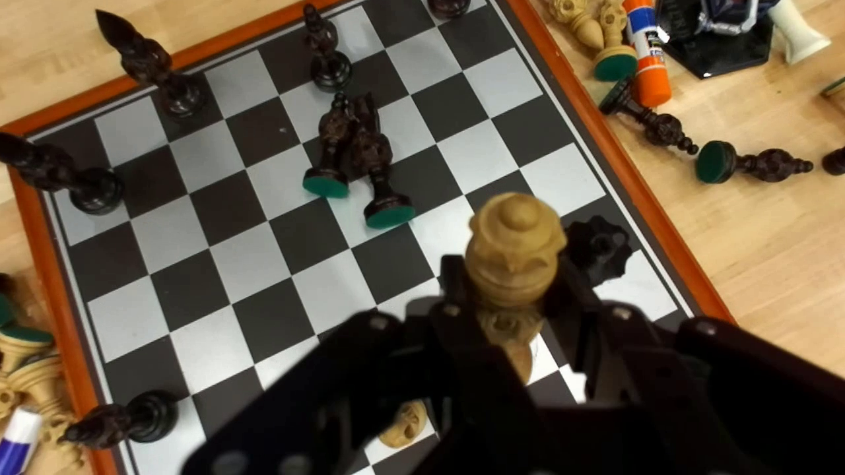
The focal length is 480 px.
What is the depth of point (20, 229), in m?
0.33
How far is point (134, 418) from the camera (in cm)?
26.4
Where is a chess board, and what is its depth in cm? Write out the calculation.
Pixel: (203, 282)
Edges: (47, 293), (608, 131)
Apparent size = sqrt((608 - 47)**2 + (293 - 131)**2) = 584 px
Physical size ~ 37.3 cm
Depth = focal length * physical size / apparent size = 480 * 37.3 / 584 = 30.7 cm
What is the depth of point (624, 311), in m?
0.13
